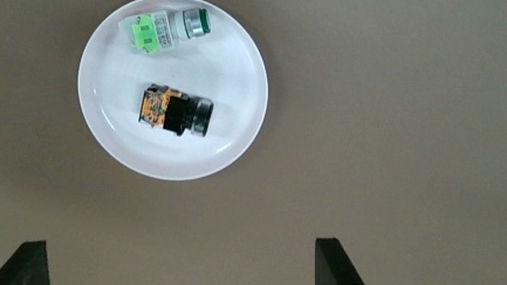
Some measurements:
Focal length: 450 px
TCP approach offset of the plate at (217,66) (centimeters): 28.5
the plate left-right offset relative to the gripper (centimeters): right: 1.9
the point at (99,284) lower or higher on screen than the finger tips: lower
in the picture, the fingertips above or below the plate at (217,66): below
